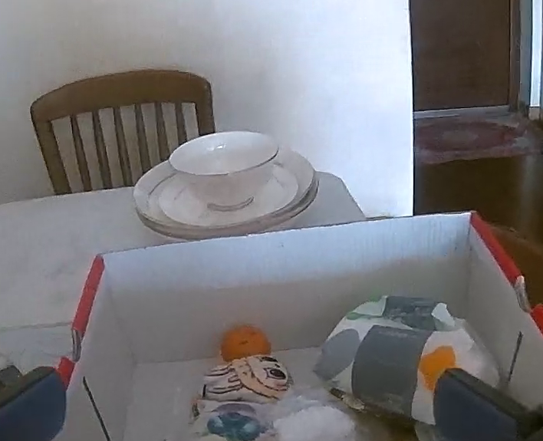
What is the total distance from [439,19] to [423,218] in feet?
9.146

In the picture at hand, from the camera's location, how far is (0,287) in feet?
1.899

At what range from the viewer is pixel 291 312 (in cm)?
43.2

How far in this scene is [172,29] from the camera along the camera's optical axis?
1.284m

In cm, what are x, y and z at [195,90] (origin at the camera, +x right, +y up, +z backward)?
(-16.8, 29.0, -123.9)

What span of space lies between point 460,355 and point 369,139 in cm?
118.0

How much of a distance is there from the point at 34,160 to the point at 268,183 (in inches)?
39.49

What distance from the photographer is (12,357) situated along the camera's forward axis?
0.474m

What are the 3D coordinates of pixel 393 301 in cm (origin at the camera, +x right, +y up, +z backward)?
(8.1, -5.4, -37.2)

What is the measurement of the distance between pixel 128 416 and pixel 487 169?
7.809 ft

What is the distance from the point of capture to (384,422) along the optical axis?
0.339m

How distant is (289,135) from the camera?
4.698 feet

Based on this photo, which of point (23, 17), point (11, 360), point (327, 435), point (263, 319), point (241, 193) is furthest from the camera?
point (23, 17)

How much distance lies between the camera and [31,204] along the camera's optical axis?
75.7 centimetres

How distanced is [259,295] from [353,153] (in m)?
1.090

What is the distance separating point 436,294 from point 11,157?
4.212ft

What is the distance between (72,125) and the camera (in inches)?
52.27

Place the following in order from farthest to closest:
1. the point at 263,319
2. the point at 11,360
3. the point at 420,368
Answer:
1. the point at 11,360
2. the point at 263,319
3. the point at 420,368

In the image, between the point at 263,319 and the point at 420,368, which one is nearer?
the point at 420,368

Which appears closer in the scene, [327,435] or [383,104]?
[327,435]

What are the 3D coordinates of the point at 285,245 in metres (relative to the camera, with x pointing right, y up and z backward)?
(0.010, -0.017, -0.407)

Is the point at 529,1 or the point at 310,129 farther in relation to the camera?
the point at 529,1

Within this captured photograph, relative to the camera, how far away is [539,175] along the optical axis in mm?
2373
